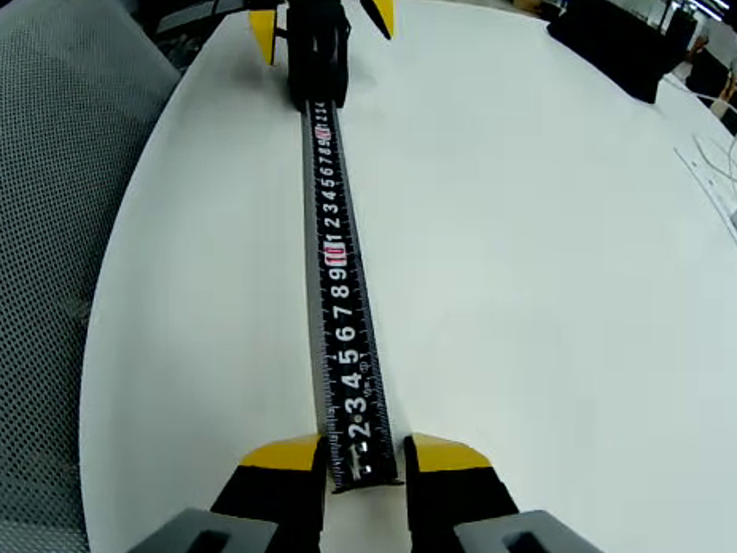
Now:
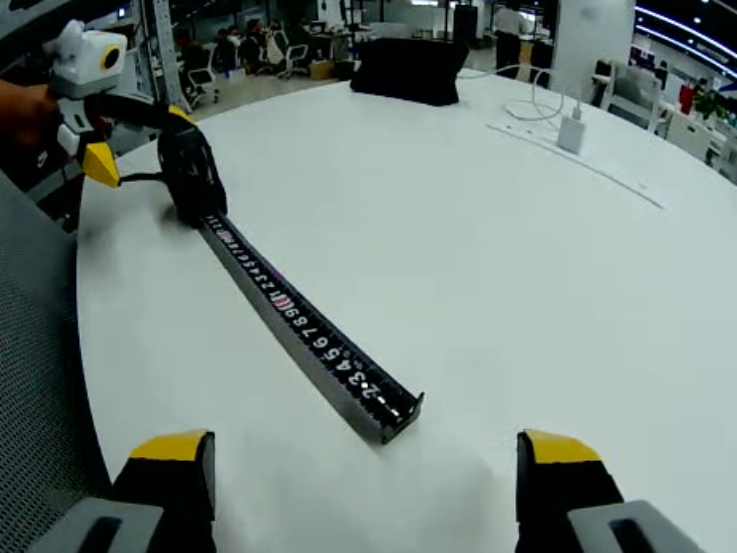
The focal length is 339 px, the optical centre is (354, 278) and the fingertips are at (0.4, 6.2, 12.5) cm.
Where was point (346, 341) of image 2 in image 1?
[372, 351]
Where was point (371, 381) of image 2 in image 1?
[367, 419]
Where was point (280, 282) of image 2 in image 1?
[348, 226]
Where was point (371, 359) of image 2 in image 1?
[383, 393]
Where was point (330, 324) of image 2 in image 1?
[368, 316]
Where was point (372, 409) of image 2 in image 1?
[346, 454]
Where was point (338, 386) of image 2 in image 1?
[328, 403]
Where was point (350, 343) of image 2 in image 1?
[375, 357]
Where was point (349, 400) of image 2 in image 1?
[328, 428]
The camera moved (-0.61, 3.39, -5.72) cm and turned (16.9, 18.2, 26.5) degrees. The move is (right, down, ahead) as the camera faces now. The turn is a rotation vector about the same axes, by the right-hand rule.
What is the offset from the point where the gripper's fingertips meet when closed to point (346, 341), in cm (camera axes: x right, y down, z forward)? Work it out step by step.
In image 1: (372, 351)
Lens distortion: small
Corrected for the turn = (372, 351) rotated by (-16.9, -18.2, -26.5) degrees = (322, 474)
Shift in y = 474 - 341 = 133 px
Pixels from centre = 474 - 278 = 196 px
Depth = (focal length * move down - pixels from centre * move ahead) / shift = (339 * 3.39 - 196 * (-5.72)) / 133 = (1149.21 - (-1121.12)) / 133 = 2270.33 / 133 = 17.1 cm
Right of the camera = (x - centre x) * depth / focal length = (346 - 354) * 17.1 / 339 = -0.4 cm
Down from the camera = (y - centre y) * depth / focal length = (341 - 278) * 17.1 / 339 = 3.2 cm
Offset = (right, down, depth) - fingertips = (-0.4, 3.2, 17.1) - (0.4, 6.2, 12.5) = (-0.8, -3.0, 4.6) cm
Would the fingertips close on that exact spot? no
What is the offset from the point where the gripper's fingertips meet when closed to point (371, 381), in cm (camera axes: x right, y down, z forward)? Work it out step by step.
In image 1: (367, 419)
Lens distortion: small
Corrected for the turn = (367, 419) rotated by (-16.9, -18.2, -26.5) degrees = (354, 556)
Shift in y = 556 - 381 = 175 px
Pixels from centre = 556 - 278 = 278 px
Depth = (focal length * move down - pixels from centre * move ahead) / shift = (339 * 3.39 - 278 * (-5.72)) / 175 = (1149.21 - (-1590.16)) / 175 = 2739.37 / 175 = 15.7 cm
Right of the camera = (x - centre x) * depth / focal length = (371 - 354) * 15.7 / 339 = 0.8 cm
Down from the camera = (y - centre y) * depth / focal length = (381 - 278) * 15.7 / 339 = 4.8 cm
Offset = (right, down, depth) - fingertips = (0.8, 4.8, 15.7) - (0.4, 6.2, 12.5) = (0.4, -1.4, 3.2) cm
Would the fingertips close on that exact spot? no
